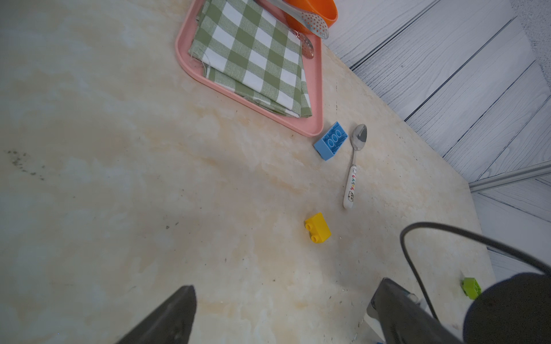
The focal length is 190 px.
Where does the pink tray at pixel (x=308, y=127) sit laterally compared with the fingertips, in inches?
right: 1.7 inches
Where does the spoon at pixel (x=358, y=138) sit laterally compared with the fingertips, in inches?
right: 5.8 inches
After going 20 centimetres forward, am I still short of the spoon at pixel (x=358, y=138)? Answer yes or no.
yes
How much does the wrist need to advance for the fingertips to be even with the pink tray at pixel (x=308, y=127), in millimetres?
approx. 256 millimetres
